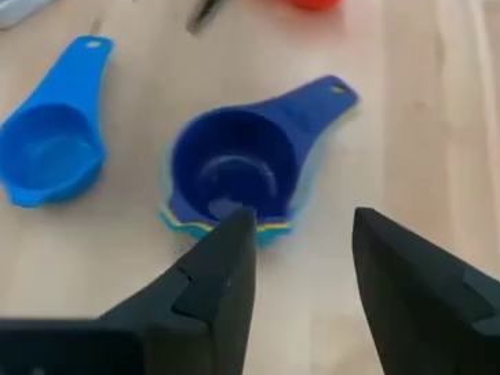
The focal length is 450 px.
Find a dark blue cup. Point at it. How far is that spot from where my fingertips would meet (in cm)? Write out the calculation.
Where the fingertips would meet: at (305, 224), depth ≈ 10.9 cm
Dark blue cup: at (230, 170), depth ≈ 30.1 cm
Forward = object depth − fingertip depth = 30.1 − 10.9 = 19.2 cm
Right of the fingertips ≈ -3.2 cm
Down from the fingertips ≈ -0.4 cm
Distance = √(forward² + right² + down²) = √(19.2² + (-3.2)² + (-0.4)²) = 19.5 cm
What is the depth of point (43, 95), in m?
0.298
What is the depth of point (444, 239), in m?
0.310
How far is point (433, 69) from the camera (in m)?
0.374
